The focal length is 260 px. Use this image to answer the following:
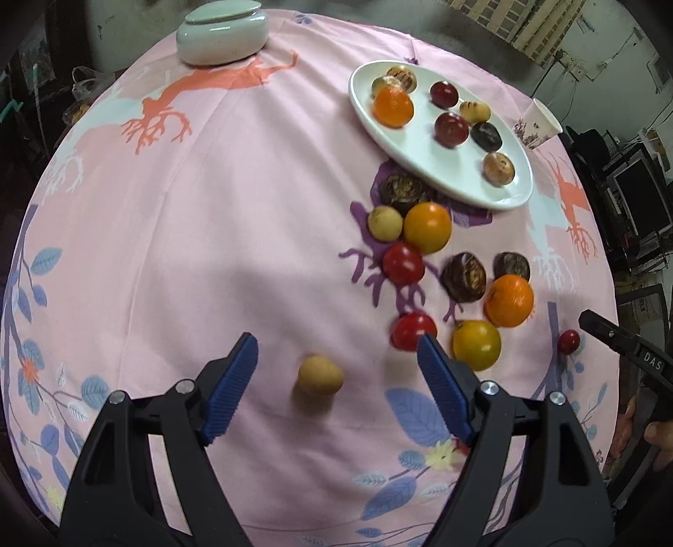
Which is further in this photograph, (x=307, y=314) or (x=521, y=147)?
(x=521, y=147)

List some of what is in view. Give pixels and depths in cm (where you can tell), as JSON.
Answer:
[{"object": "table", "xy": [210, 231], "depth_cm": 17.7}, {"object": "small tan fruit", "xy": [320, 375], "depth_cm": 14.5}, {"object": "small red fruit", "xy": [568, 341]}, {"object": "paper cup", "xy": [539, 124]}, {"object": "white oval plate", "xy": [421, 157]}, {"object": "pale green lidded bowl", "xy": [222, 35]}]

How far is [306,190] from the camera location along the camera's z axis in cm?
20.6

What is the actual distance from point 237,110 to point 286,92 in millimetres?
61

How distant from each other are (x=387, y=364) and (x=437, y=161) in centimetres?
21.2

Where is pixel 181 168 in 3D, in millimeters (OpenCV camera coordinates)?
(-137, -88, 186)

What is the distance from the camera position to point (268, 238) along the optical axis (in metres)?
0.19

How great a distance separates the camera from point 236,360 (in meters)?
0.09

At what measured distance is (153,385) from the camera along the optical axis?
131mm

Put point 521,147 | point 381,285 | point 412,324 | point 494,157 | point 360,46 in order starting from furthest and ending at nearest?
point 360,46 > point 521,147 > point 494,157 > point 381,285 > point 412,324

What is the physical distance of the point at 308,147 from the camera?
0.721ft

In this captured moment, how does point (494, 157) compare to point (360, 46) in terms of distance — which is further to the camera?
point (360, 46)

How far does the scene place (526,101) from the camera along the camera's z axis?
41.6 cm

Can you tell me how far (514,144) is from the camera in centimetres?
28.0

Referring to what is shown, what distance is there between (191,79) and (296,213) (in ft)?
0.85

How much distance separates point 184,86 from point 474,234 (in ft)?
1.25

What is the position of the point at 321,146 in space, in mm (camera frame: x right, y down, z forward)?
(-14, -113, 223)

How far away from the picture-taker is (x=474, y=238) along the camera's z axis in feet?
0.76
